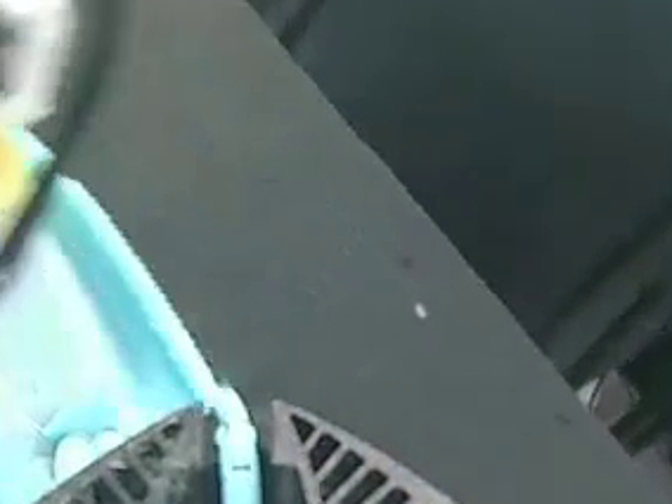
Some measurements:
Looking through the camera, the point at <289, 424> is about 13 cm away.
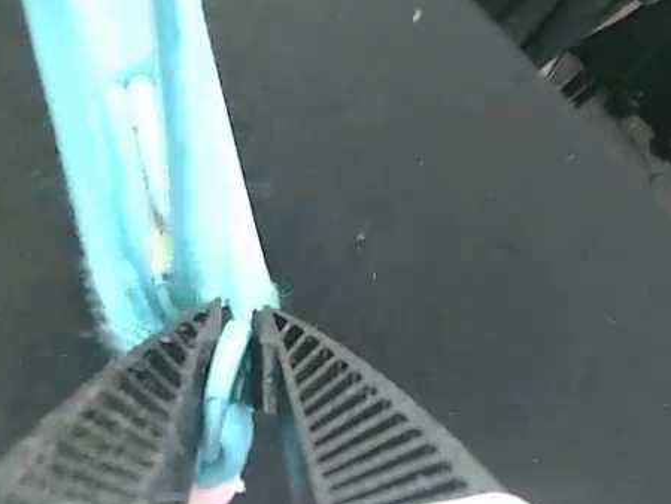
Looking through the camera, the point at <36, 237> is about 28 cm away.
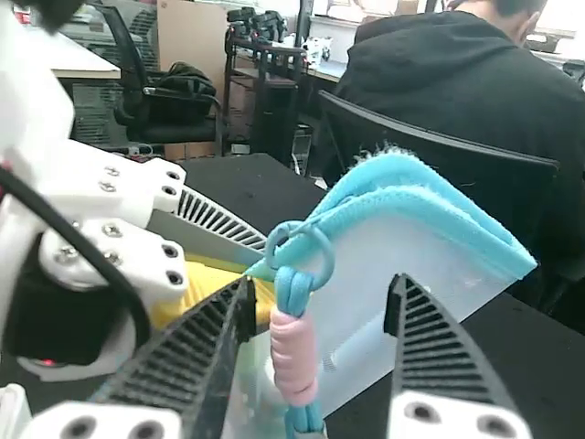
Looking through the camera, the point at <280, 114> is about 221 cm away.
